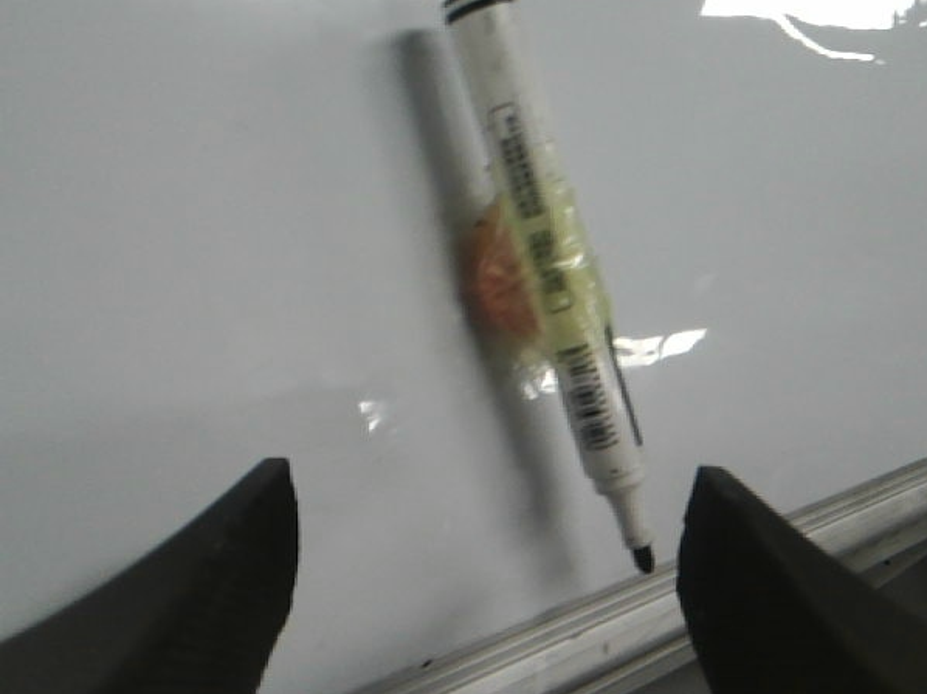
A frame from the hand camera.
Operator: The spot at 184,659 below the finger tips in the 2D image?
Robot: Yes.
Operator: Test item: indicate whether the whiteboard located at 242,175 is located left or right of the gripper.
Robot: Pretty sure it's left.
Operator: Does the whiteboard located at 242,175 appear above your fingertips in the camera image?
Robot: Yes.
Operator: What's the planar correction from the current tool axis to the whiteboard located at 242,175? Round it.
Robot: The gripper should go 0.05 meters to the left and 0.04 meters up.
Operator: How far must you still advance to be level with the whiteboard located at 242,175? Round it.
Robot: Around 0.06 meters to go.
